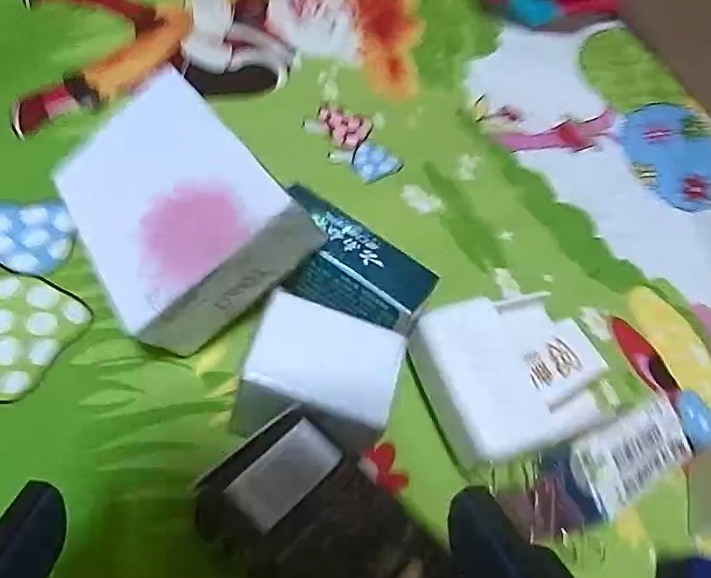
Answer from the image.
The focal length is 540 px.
In this picture, how far from the camera is the point at [608, 157], in centimeters? -> In camera coordinates, the point at [608, 157] has a depth of 37.2 centimetres.
depth of the point at [56, 247] relative to the point at [240, 435], how much more
Answer in centimeters. -> The depth of the point at [56, 247] minus the depth of the point at [240, 435] comes out to 2.6 centimetres.
I'd like to know which is nearer the camera: the point at [126, 377] or the point at [566, 12]. -> The point at [126, 377] and the point at [566, 12] differ in depth, and the closer of them is the point at [126, 377].
In this picture, how far from the camera is the point at [634, 106], in centimeters? -> The point at [634, 106] sits 39.1 centimetres from the camera.
How far is the point at [287, 205] from where the picture was taken, in centimeters? -> The range from the camera to the point at [287, 205] is 15.5 centimetres.
How far is it from the point at [566, 12] over to the point at [608, 157], in centimeters? -> The Euclidean distance from the point at [566, 12] to the point at [608, 157] measures 14.3 centimetres.
